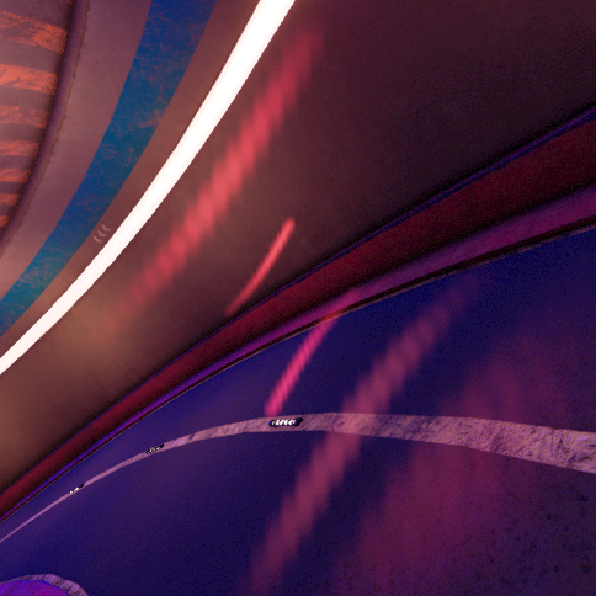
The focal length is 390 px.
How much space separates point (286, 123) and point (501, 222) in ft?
23.4

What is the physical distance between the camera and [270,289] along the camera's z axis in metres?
17.7

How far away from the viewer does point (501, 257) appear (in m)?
8.61

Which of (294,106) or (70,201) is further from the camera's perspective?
(70,201)

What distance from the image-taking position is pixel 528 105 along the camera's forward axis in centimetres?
876

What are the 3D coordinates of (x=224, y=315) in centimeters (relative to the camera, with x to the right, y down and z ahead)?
(-378, 92, 1994)

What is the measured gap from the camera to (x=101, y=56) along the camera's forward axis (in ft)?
38.7

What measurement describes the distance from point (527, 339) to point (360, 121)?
804 centimetres

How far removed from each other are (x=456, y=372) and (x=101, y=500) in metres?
13.5

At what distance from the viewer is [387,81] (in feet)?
33.7

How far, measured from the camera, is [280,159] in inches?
541

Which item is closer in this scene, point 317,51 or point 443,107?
point 443,107

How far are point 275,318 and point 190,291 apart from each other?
525 cm

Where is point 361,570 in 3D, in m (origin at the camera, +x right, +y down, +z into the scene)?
(0.69, 3.02, 4.35)

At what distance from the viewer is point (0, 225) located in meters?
17.7

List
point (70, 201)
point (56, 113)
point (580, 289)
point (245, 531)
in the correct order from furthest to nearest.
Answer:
point (70, 201) > point (56, 113) > point (245, 531) > point (580, 289)

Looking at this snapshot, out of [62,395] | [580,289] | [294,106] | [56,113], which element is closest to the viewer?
[580,289]

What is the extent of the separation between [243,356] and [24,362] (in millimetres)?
17950

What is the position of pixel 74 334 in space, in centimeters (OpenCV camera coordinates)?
(-1412, 229, 2420)

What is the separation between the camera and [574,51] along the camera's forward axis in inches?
306

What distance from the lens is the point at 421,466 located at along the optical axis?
508 cm

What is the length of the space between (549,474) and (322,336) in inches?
344

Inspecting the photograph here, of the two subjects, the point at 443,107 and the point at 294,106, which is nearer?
the point at 443,107
